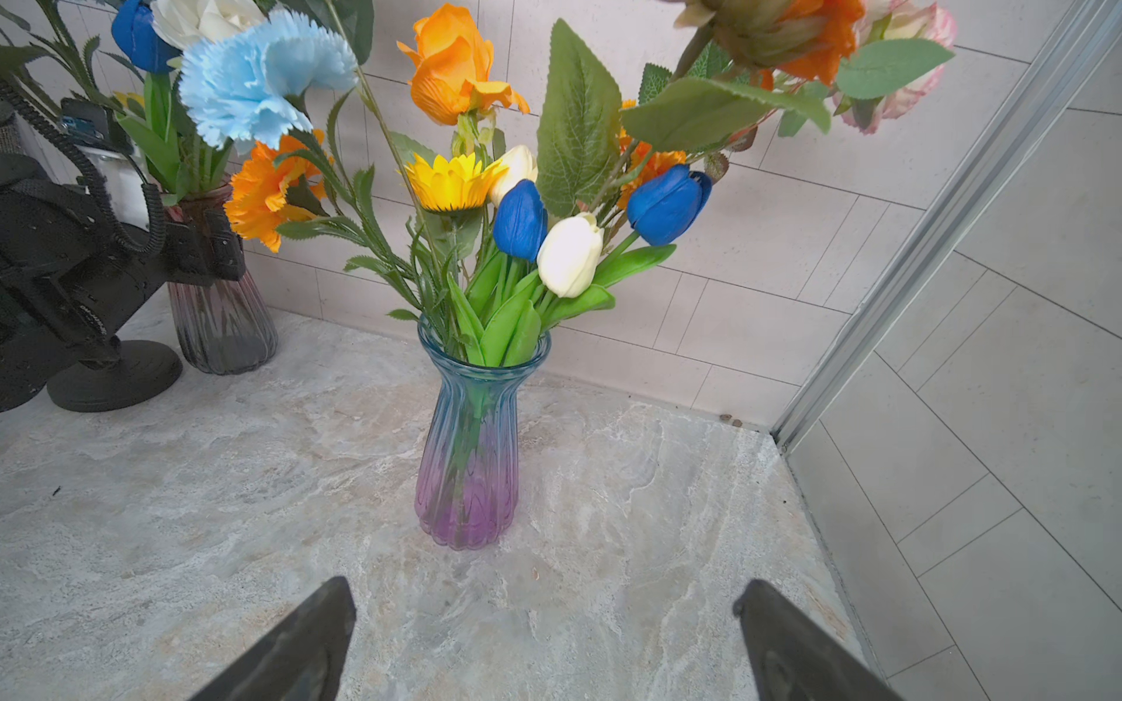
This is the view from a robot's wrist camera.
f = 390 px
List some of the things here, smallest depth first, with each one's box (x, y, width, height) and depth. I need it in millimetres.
1. light blue carnation: [179, 9, 177, 143], 161 mm
2. blue tulip: [627, 165, 86, 80], 208 mm
3. white tulip: [537, 213, 66, 85], 218 mm
4. orange flower: [225, 135, 100, 117], 218 mm
5. orange flower: [617, 100, 70, 110], 219 mm
6. blue tulip: [493, 179, 55, 82], 229 mm
7. pink flower: [843, 0, 114, 134], 238 mm
8. yellow sunflower: [404, 154, 104, 58], 257 mm
9. orange flower: [397, 4, 132, 122], 264 mm
10. white tulip: [490, 145, 48, 62], 268 mm
11. dark glass vase: [415, 318, 135, 232], 350 mm
12. dark glass vase: [167, 186, 112, 189], 475 mm

